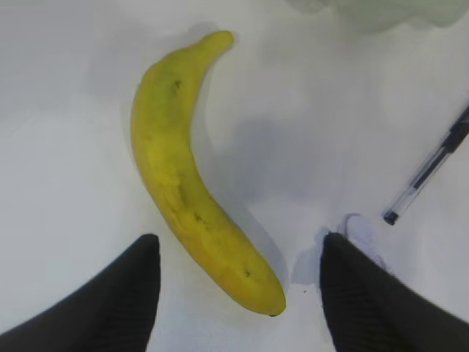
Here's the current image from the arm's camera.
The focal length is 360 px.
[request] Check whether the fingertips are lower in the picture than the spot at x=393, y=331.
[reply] No.
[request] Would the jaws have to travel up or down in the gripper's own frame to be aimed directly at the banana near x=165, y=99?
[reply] Move the gripper up.
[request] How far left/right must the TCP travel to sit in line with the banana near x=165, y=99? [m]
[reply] 0.044 metres left, approximately.
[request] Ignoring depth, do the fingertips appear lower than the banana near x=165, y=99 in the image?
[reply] Yes.
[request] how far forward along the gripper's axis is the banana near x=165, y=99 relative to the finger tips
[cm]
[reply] Close to 10.8 centimetres.
